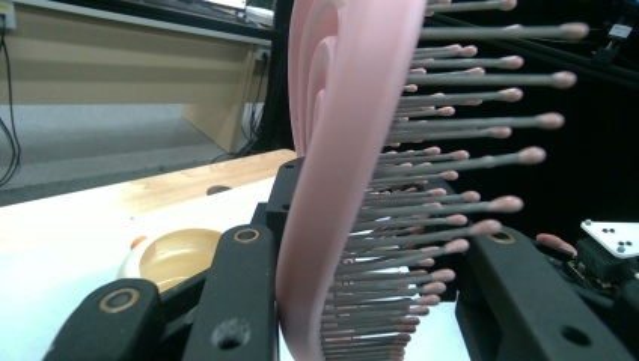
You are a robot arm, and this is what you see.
1. Check which of the spot at <154, 121> and the spot at <306, 279> is farther from the camera.
It would be the spot at <154, 121>.
2. In this image, which is closer: the spot at <627, 190> or the spot at <113, 122>?
The nearer one is the spot at <627, 190>.
3. Judging from the image, how far is the spot at <627, 190> from the spot at <142, 145>? Round it.
roughly 206 centimetres
4. If I'm looking through this camera, how far away is the spot at <142, 145>? Round it.
It's 178 centimetres away.
5. i need the depth for the spot at <180, 131>
Round it.
204 centimetres.
